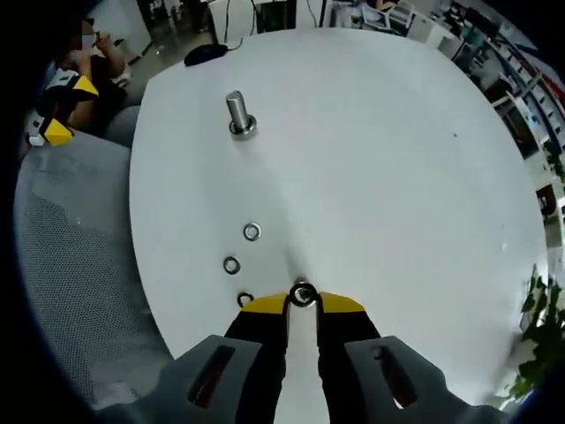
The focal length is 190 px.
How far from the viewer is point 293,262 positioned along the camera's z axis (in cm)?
18.6

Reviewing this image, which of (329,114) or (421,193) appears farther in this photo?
(329,114)

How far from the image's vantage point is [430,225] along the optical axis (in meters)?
0.198

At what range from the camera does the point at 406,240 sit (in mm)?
193

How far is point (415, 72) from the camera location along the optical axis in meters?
0.305

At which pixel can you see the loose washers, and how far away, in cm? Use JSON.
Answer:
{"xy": [252, 232], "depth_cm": 19.3}

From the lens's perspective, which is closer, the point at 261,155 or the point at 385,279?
the point at 385,279

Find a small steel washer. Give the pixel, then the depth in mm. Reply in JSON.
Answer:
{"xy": [304, 292], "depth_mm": 121}

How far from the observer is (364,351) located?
1.96 inches

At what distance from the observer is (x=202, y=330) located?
161mm

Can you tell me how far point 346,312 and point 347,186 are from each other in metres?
0.154

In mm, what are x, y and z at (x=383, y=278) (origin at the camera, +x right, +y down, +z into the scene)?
(98, 74, 181)

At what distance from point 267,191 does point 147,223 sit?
0.171 m

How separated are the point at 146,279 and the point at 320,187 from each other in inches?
9.89

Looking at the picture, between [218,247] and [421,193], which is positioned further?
[421,193]

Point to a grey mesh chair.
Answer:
(71,266)

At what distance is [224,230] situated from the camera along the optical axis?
0.634ft

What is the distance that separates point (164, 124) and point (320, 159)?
0.890 ft

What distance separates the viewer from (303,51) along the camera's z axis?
0.296 m

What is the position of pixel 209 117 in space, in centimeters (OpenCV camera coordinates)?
(-13.0, -14.4, 23.7)
